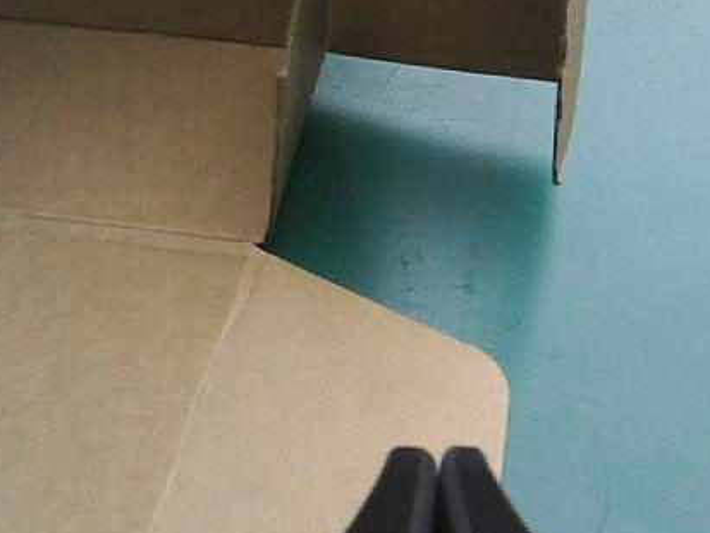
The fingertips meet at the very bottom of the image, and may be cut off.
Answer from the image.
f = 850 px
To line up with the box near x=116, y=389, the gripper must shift left.
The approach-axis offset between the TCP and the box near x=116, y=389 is 14.4 centimeters.
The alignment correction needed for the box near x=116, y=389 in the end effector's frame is 10.3 centimeters to the left and 5.7 centimeters down.
